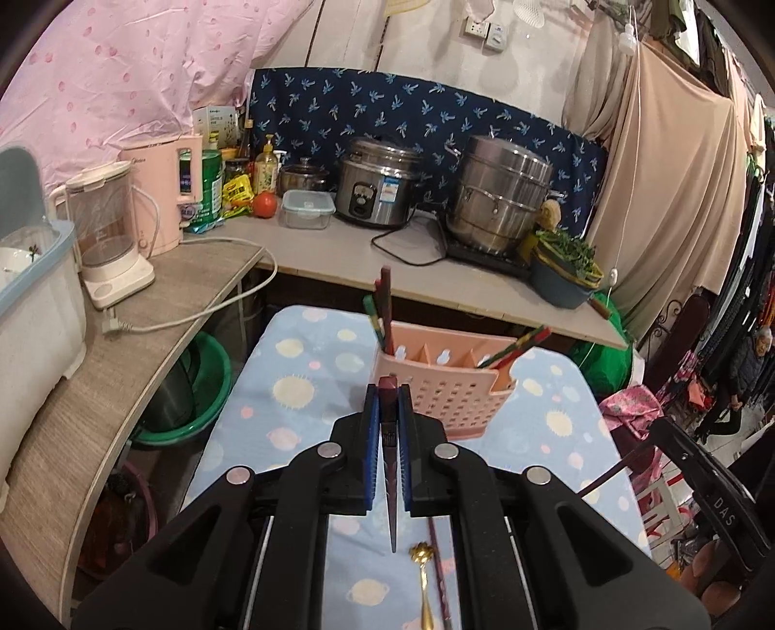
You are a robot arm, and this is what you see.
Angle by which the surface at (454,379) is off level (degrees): 86
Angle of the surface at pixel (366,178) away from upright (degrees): 6
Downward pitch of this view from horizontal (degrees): 34
